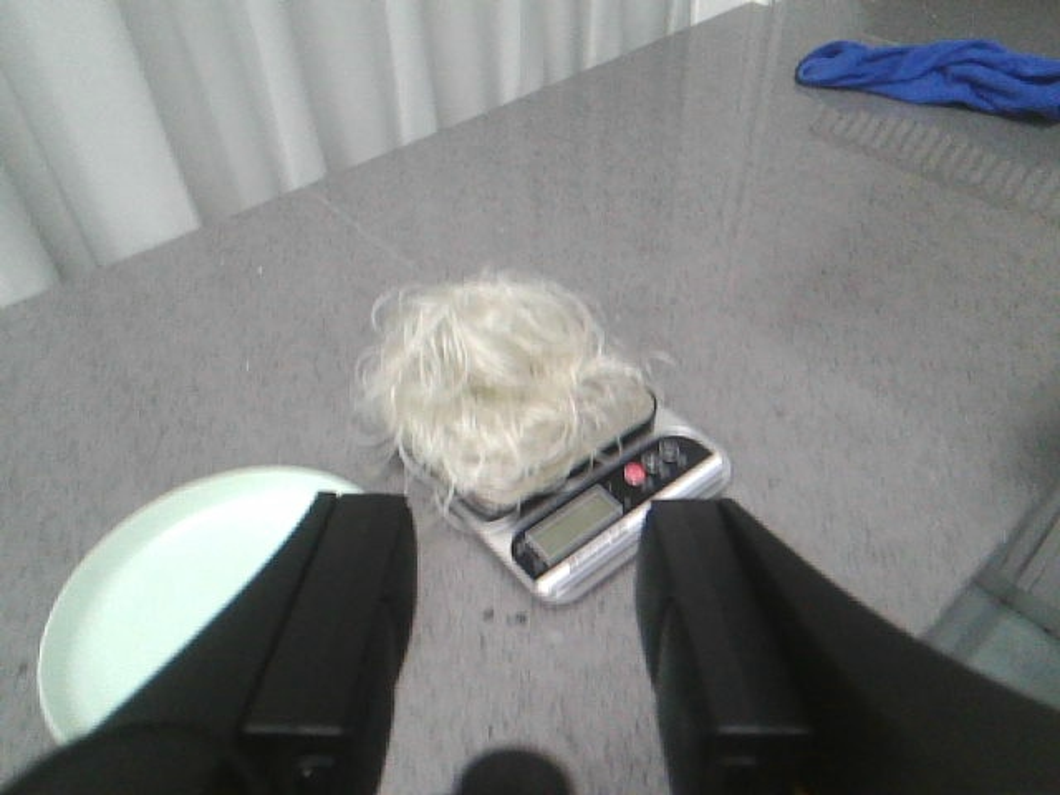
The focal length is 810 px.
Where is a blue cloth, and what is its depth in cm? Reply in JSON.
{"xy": [973, 73], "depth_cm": 83.3}
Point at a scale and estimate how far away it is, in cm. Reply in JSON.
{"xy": [568, 537], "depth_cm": 44.6}
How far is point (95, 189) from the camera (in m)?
0.674
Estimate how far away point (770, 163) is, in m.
0.780
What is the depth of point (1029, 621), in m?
1.382
